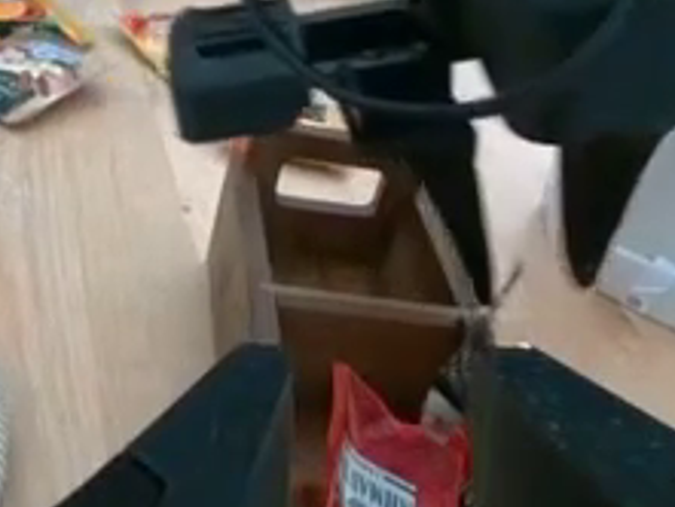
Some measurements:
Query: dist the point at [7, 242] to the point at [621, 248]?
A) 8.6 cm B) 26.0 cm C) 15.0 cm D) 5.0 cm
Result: B) 26.0 cm
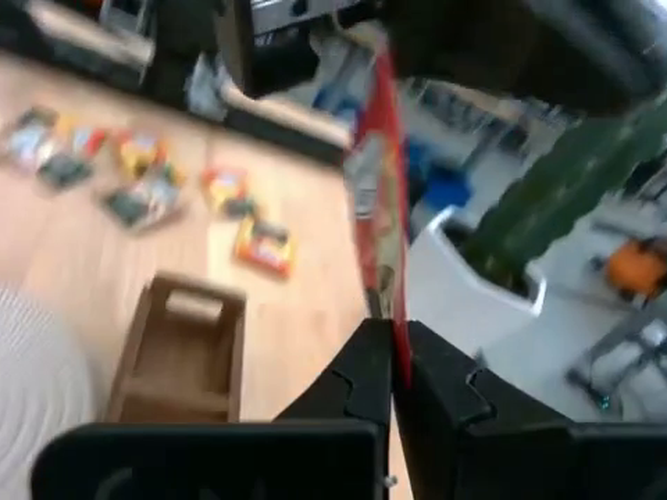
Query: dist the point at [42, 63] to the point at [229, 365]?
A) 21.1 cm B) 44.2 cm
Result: B) 44.2 cm
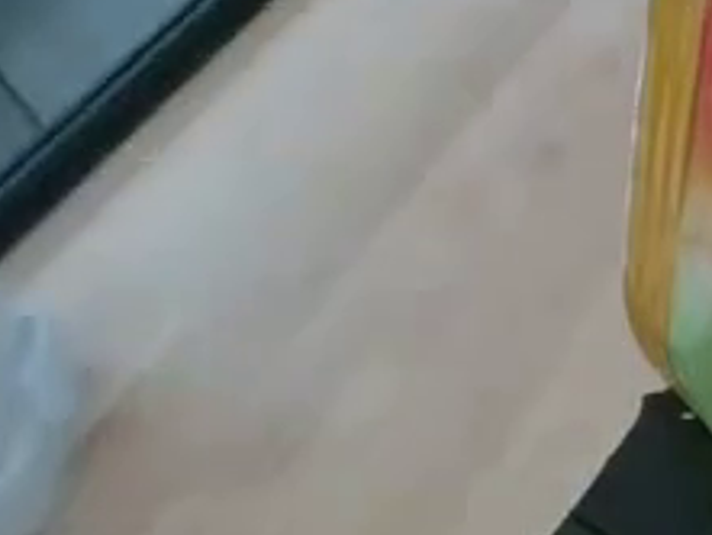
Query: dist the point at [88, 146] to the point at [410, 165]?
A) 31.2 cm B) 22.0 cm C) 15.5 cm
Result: C) 15.5 cm
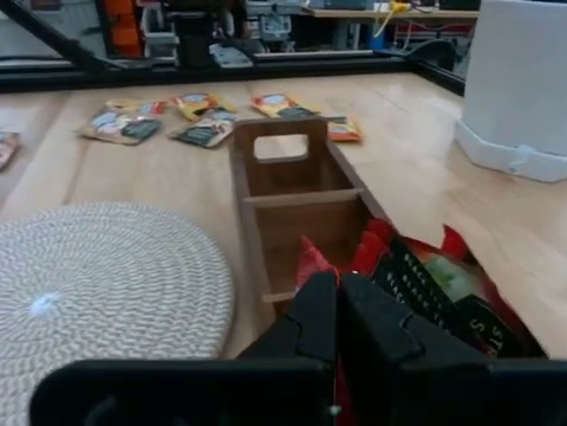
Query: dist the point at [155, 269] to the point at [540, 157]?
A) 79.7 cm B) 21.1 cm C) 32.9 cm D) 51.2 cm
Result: C) 32.9 cm
